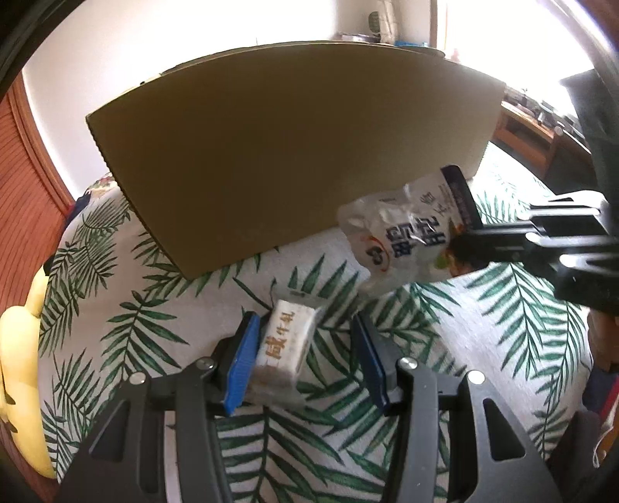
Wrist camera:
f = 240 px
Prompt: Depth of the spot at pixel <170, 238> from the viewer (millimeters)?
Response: roughly 113 millimeters

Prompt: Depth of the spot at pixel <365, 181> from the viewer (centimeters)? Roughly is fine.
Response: roughly 15 centimeters

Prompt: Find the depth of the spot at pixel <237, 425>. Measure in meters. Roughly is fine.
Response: roughly 0.09 meters

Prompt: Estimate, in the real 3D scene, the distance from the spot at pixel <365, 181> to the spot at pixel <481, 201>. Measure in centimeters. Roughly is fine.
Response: roughly 14 centimeters

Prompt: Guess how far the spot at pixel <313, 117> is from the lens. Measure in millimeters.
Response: roughly 95 millimeters

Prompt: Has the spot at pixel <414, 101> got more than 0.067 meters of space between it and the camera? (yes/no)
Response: yes

